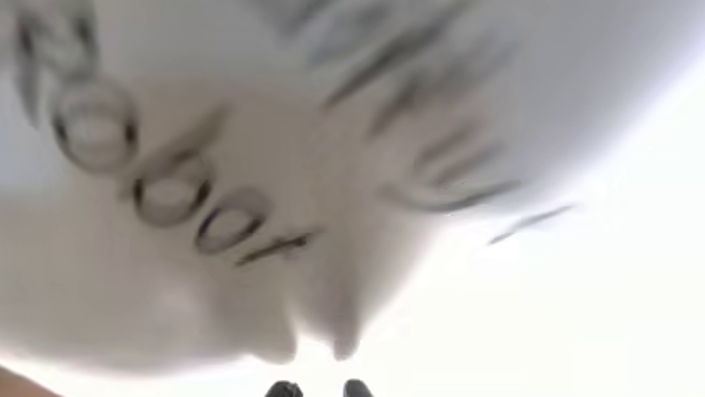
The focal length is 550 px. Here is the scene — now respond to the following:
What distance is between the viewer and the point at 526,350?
14.8 centimetres

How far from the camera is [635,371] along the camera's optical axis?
156 millimetres

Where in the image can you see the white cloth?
(576, 248)

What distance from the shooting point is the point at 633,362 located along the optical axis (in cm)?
15.5

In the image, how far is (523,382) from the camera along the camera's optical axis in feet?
0.50

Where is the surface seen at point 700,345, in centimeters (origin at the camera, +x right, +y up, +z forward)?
(9.5, -4.0, 15.4)

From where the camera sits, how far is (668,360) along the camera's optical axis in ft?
0.51

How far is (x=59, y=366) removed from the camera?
0.13 m

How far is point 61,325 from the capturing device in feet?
0.41

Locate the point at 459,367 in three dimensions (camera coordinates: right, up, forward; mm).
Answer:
(29, -46, 148)

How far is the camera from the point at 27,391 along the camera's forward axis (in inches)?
5.31
